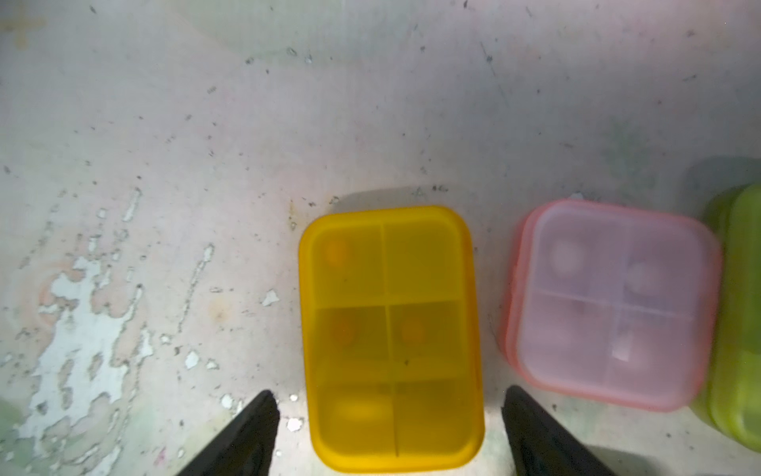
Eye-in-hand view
Measured from the fingertips, the shut pink pillbox at 609,304 is 9.1 cm away.
The distance separating the shut orange pillbox at 391,338 from the fingertips is 2.0 cm.
